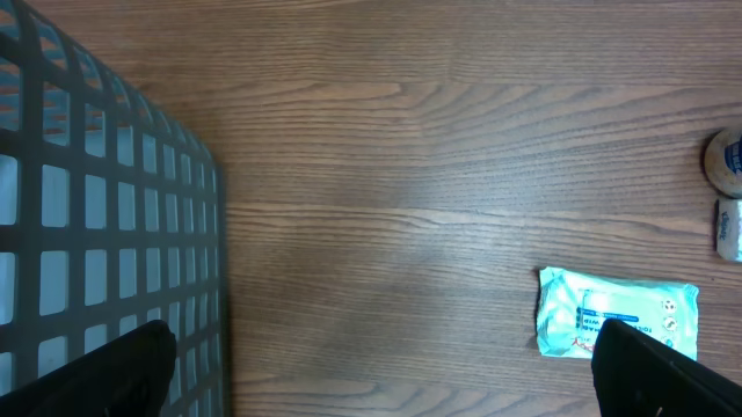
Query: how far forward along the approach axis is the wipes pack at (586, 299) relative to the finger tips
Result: The wipes pack at (586, 299) is 17.6 centimetres ahead.
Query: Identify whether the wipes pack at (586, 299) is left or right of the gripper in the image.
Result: Going by the photo, right.
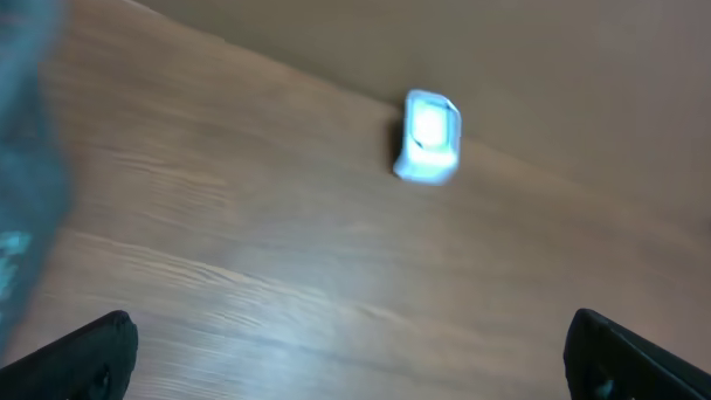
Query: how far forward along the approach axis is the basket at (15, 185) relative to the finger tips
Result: The basket at (15, 185) is 19.1 centimetres ahead.
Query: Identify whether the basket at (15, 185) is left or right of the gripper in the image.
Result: Going by the photo, left.
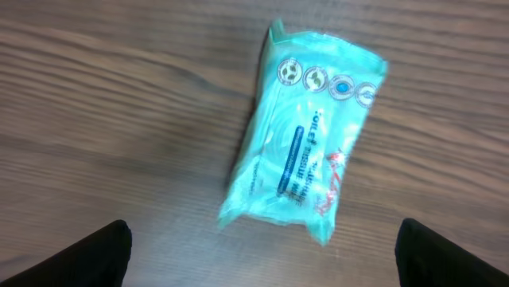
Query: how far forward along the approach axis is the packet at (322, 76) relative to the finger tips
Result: The packet at (322, 76) is 7.9 centimetres ahead.
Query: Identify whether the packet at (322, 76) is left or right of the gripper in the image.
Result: Going by the photo, right.
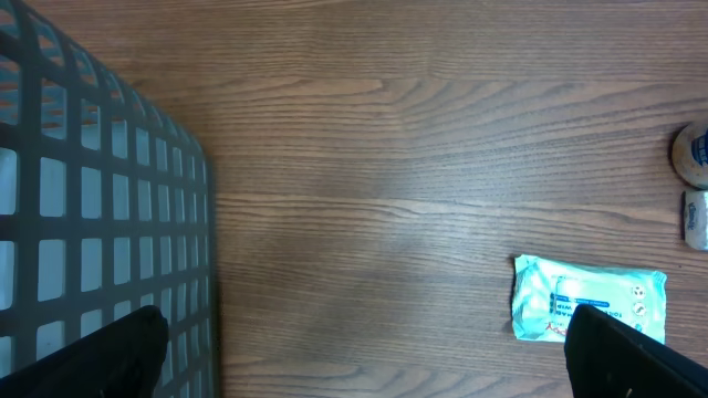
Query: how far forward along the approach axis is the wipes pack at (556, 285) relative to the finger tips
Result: The wipes pack at (556, 285) is 17.8 centimetres ahead.
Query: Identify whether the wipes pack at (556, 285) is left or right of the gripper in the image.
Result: Going by the photo, right.
